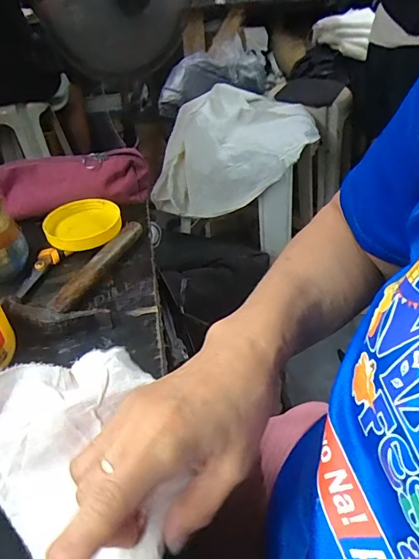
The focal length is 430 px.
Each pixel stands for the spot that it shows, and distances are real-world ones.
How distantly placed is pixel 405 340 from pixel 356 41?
55.48 inches

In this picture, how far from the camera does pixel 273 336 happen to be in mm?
277

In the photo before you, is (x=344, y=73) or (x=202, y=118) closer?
(x=202, y=118)

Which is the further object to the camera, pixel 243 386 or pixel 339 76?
pixel 339 76

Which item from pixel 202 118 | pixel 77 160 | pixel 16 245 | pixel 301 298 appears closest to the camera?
pixel 301 298

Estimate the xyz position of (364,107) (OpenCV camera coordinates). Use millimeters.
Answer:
(526, -585, 1438)

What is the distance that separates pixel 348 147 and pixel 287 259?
4.142 ft

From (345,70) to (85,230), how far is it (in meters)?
1.262

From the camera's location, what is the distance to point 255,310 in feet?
0.991

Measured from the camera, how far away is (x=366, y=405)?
0.740ft

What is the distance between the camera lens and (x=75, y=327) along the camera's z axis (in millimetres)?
427

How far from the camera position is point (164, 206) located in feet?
4.186

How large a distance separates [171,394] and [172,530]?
0.075 metres

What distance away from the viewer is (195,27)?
4.957 ft

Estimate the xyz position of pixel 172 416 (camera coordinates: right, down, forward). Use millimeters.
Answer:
(-19, 70, 219)

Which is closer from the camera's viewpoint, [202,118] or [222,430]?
[222,430]

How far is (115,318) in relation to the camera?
0.441 metres

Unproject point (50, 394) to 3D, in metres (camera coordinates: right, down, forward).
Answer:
(-0.107, 0.077, 0.288)

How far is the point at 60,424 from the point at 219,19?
170.7cm

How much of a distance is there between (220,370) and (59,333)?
0.770ft

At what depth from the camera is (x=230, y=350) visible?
26.4 centimetres

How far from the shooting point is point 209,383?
24.0cm

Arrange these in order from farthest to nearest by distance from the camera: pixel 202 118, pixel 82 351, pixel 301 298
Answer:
1. pixel 202 118
2. pixel 82 351
3. pixel 301 298
